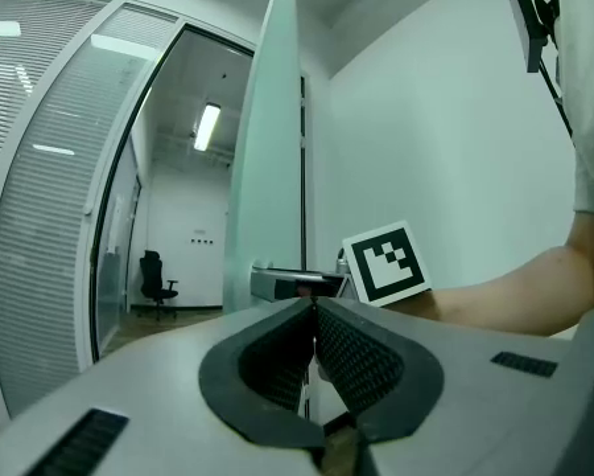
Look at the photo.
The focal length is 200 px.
How far away does pixel <209, 128> sit from the point where this was shot? Depth: 235.1 centimeters.
camera to pixel <371, 155> distance pls It's roughly 95.8 centimeters from the lens.
Distance of pixel <388, 316> from the lens? Estimated at 8.3 centimeters.
